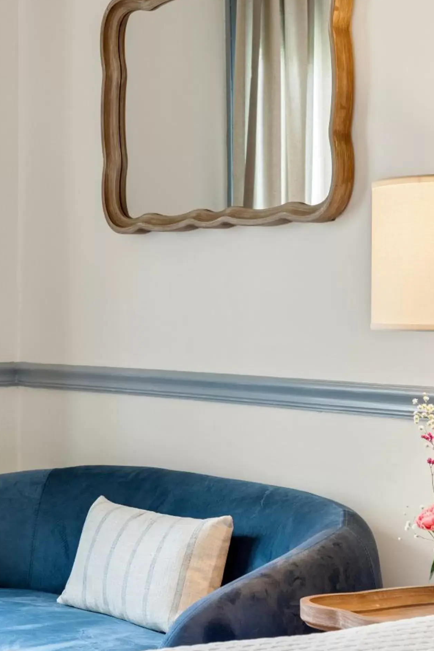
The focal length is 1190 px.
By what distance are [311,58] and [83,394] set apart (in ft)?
4.59

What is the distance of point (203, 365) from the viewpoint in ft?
11.0

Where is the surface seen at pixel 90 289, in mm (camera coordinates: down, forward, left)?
(-113, 3770, 399)

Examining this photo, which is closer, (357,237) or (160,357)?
(357,237)

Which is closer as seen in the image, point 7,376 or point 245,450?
point 245,450

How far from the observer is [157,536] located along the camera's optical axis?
115 inches

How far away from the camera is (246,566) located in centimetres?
284

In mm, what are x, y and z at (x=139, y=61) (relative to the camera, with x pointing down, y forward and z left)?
(-792, 3536, 231)

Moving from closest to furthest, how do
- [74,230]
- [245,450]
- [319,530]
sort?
[319,530], [245,450], [74,230]

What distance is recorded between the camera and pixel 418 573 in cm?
277

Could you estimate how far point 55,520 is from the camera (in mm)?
3421

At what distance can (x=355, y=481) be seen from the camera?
2.91 meters

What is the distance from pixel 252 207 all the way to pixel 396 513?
0.88 m

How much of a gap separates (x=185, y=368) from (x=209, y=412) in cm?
16

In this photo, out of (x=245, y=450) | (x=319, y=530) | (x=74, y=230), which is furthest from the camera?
(x=74, y=230)

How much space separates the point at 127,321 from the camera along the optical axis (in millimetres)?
3619

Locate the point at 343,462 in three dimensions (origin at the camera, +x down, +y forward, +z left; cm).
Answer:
(33, 294, -31)

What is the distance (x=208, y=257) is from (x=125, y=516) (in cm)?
75

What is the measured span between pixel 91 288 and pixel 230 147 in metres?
0.80

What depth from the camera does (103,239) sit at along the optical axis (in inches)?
146

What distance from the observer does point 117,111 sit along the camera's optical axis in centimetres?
360

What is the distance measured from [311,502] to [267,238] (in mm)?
722

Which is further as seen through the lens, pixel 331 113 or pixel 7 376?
pixel 7 376
